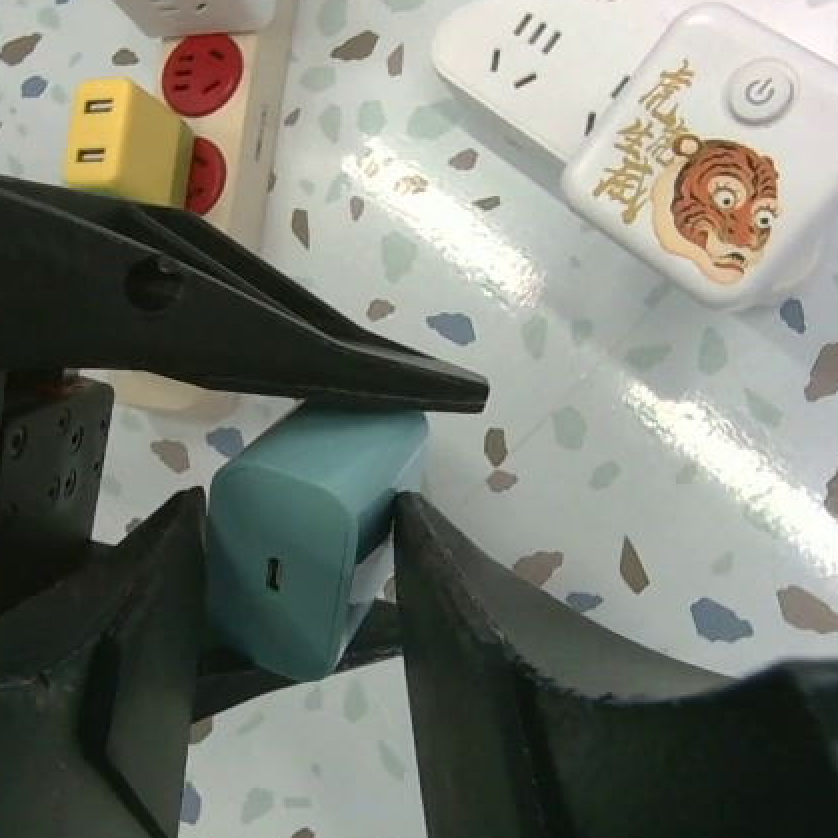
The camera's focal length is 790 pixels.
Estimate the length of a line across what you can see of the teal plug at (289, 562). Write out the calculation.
True size ≈ 4.8 cm
Opposite edges: (258, 666), (336, 411)
Apparent size = √((336 − 258)² + (666 − 411)²) = 267 px
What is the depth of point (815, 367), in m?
0.254
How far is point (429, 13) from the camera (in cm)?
31.8
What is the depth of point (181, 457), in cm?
33.4
